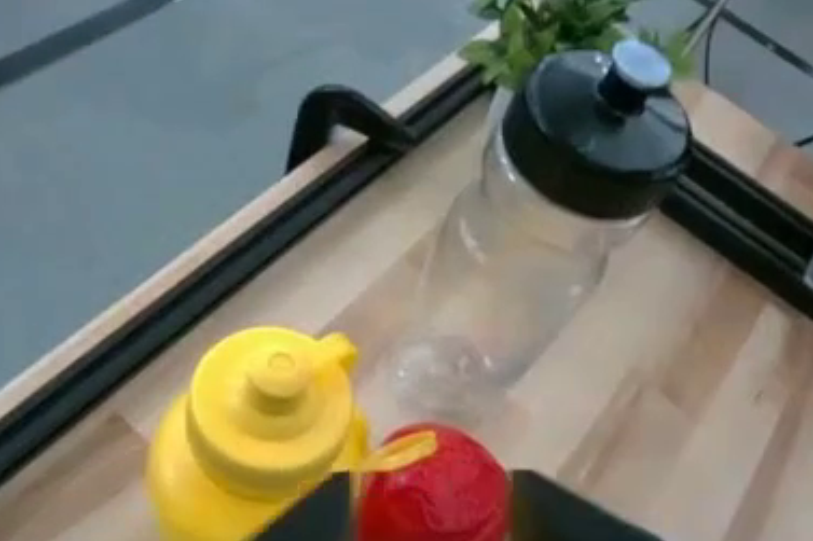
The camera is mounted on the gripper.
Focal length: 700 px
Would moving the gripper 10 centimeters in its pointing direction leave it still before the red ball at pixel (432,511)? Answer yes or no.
yes

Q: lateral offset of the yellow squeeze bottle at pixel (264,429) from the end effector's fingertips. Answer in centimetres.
4.0 centimeters to the left

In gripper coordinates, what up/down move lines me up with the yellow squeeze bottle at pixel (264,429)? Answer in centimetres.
2.3 centimeters down

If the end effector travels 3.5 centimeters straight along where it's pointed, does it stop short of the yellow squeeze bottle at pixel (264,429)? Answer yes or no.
yes

